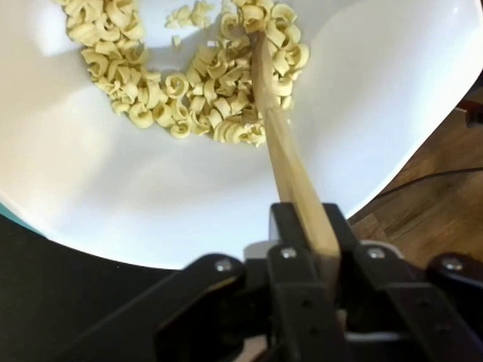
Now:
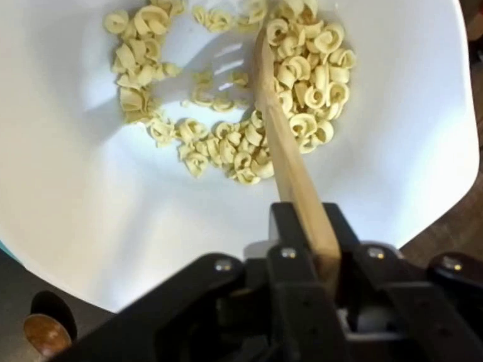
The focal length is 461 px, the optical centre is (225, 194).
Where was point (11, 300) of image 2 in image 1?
out of view
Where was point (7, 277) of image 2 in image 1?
out of view
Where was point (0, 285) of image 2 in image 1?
out of view
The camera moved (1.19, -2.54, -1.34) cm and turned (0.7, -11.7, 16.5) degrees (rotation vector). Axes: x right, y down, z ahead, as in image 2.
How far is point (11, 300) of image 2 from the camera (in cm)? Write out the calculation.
In image 1: out of view, so can't triangulate
Depth by eye ≈ 46.4 cm
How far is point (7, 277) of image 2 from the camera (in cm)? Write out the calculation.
In image 1: out of view, so can't triangulate
Depth by eye ≈ 45.5 cm
